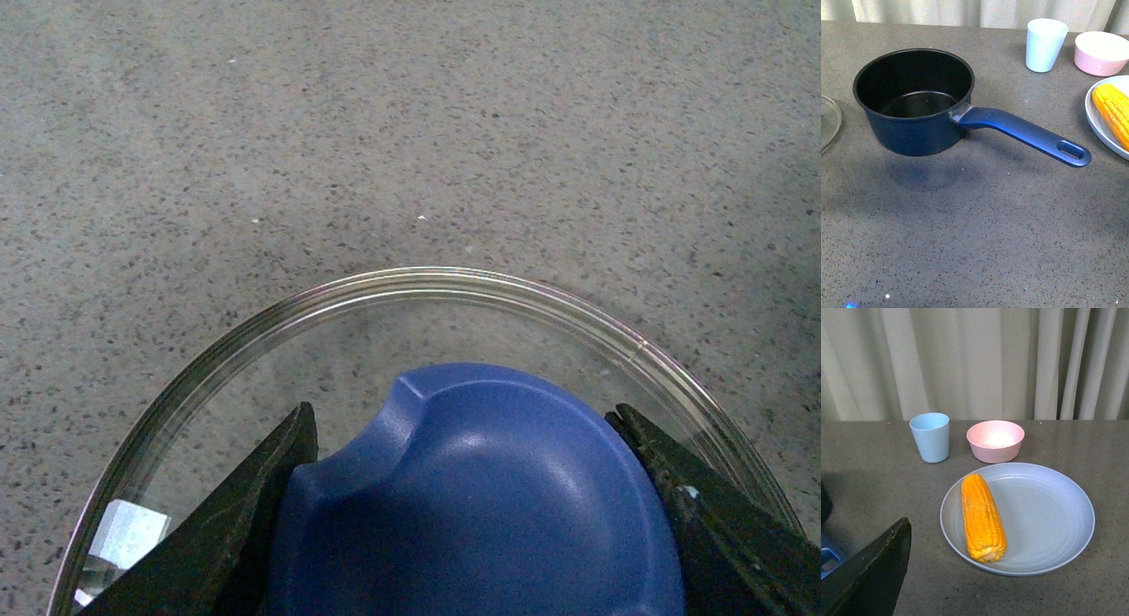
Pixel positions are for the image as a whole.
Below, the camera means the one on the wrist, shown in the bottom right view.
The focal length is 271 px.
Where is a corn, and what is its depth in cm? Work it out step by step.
Location: (982, 516)
Opposite edges: (962, 521), (999, 515)
Size in pixels = sqrt((999 - 962)**2 + (521 - 515)**2) = 37 px
Actual size ~ 5.1 cm
Distance from the camera = focal length * actual size / size in pixels = 271 * 5.1 / 37 = 37.4 cm
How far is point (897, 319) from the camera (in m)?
0.565
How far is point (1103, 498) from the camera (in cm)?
45.6
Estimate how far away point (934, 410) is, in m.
0.712
